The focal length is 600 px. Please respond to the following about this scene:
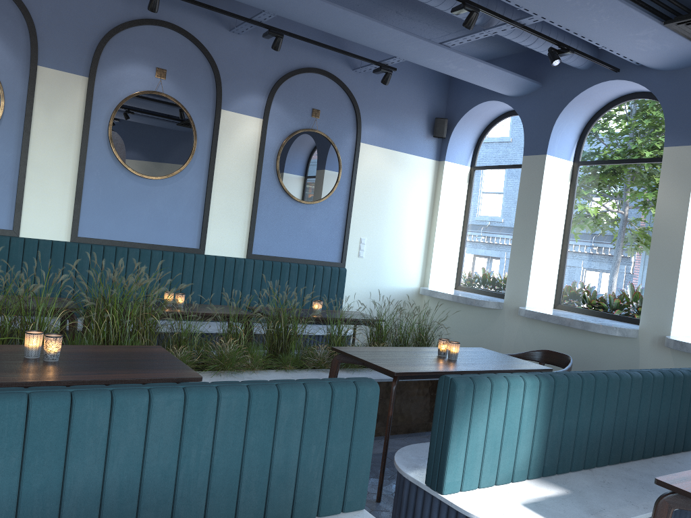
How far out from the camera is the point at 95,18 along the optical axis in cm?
552

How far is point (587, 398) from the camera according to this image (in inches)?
120

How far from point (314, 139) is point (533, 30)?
269 centimetres

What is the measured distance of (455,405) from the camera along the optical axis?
2.53 m

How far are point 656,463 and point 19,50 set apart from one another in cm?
576

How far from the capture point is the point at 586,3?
14.3 ft

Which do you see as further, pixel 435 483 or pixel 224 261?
pixel 224 261

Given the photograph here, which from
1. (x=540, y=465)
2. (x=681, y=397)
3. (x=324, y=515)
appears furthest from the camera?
(x=681, y=397)

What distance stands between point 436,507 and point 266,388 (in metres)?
1.08

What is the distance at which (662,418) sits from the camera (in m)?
3.46

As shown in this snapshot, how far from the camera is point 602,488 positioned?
2863 mm

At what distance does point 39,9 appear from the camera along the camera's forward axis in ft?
17.3

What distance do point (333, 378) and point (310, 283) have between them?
470 cm

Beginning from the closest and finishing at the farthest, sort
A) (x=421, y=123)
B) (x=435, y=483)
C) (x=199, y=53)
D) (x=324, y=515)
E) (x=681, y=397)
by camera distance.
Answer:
(x=324, y=515) → (x=435, y=483) → (x=681, y=397) → (x=199, y=53) → (x=421, y=123)

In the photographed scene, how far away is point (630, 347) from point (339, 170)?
143 inches

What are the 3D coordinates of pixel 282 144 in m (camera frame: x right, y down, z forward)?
(-0.70, -1.28, 6.65)

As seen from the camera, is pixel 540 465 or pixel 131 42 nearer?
pixel 540 465

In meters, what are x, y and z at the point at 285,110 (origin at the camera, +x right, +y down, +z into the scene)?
(-0.67, -1.65, 6.65)

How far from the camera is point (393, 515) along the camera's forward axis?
114 inches

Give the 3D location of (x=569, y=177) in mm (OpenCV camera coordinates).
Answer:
(2533, -921, 6777)

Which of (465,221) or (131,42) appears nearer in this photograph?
(131,42)

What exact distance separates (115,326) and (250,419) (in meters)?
2.25

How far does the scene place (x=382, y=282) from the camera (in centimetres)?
763
